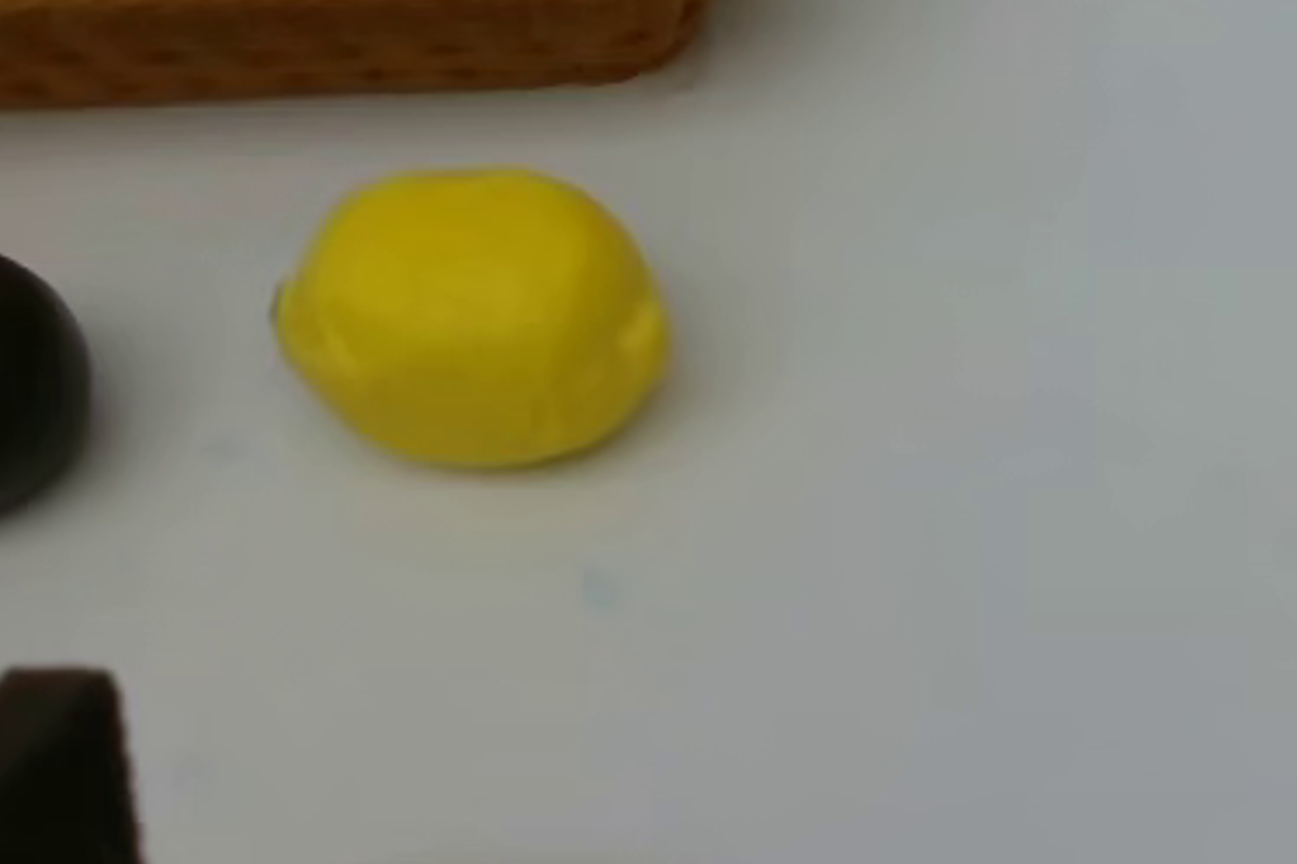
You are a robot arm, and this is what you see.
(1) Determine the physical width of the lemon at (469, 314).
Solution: 8.5 cm.
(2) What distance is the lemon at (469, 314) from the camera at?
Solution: 43.6 cm.
